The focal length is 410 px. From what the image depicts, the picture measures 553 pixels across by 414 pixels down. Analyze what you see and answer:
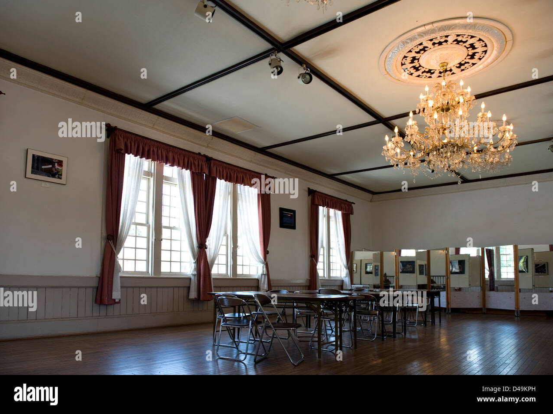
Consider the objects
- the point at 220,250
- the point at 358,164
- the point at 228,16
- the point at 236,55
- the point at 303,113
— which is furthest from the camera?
the point at 358,164

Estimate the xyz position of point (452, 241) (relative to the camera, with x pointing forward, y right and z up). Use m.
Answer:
(12.83, 5.53, -1.07)

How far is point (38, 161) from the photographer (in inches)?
234

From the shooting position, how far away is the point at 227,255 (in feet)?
29.7

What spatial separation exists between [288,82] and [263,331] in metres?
3.69

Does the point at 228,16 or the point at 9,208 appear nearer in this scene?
the point at 228,16

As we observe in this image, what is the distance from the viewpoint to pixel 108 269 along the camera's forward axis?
256 inches

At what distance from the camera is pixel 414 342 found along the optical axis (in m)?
6.28

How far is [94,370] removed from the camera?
13.2 feet

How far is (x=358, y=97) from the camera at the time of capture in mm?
6846

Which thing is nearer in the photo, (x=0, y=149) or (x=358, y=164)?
(x=0, y=149)

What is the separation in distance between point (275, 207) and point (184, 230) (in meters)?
2.98

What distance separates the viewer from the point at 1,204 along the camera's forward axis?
5.53 meters

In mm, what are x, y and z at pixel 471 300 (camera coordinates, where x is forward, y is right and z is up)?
(11539, 5501, -2631)

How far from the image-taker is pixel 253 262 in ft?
31.5

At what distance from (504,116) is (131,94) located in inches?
227

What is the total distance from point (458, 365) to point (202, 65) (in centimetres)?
504

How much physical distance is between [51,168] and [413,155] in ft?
18.2

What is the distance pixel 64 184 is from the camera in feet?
20.4

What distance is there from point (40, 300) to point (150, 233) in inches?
85.5

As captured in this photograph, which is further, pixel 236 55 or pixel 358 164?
pixel 358 164

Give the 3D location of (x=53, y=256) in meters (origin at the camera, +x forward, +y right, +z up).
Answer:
(6.01, -3.29, -0.73)

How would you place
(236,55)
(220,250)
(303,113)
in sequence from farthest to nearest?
1. (220,250)
2. (303,113)
3. (236,55)
